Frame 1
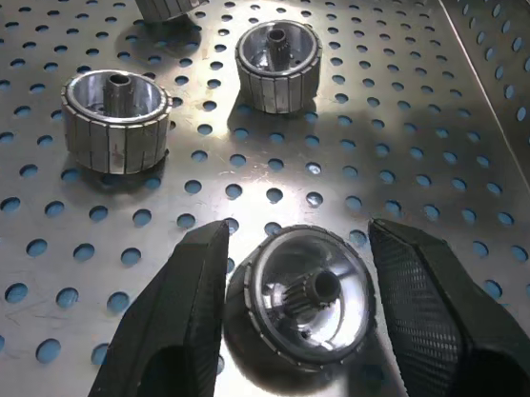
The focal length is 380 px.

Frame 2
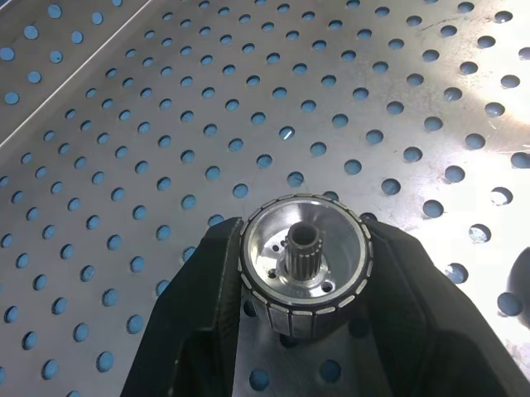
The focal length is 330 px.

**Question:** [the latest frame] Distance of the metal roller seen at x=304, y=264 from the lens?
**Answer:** about 8.7 cm

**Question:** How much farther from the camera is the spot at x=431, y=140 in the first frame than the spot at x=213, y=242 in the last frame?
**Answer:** 8.1 cm

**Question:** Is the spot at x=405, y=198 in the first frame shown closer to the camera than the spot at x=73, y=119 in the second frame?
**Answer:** yes

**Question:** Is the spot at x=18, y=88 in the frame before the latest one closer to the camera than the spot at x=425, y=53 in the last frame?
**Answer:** no

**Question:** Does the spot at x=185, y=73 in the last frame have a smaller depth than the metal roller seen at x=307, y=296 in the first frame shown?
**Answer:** no

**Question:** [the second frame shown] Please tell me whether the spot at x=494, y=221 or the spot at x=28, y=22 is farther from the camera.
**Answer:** the spot at x=28, y=22

